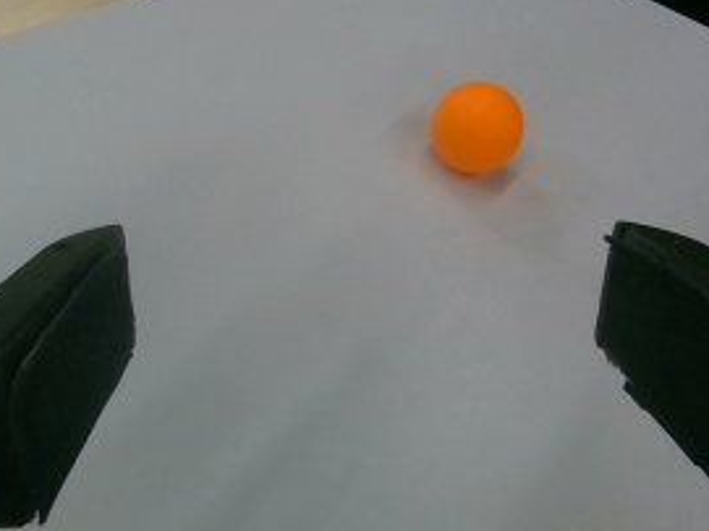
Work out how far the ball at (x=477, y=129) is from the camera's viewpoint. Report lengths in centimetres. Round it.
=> approximately 24 cm
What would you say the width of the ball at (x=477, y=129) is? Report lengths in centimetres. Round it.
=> approximately 4 cm
